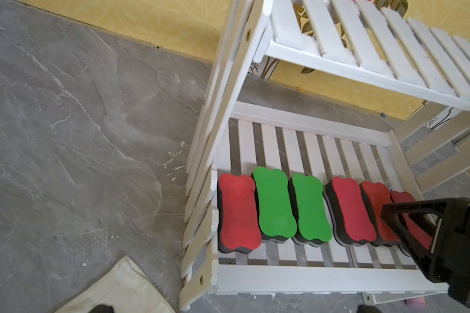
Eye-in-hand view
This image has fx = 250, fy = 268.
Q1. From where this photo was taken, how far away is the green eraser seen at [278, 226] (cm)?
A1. 23.7 centimetres or so.

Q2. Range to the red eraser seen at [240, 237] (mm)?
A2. The depth is 221 millimetres.

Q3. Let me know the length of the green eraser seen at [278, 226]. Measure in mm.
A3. I'd say 71 millimetres.

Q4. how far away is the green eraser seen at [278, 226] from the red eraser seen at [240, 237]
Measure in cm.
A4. Roughly 4.0 centimetres.

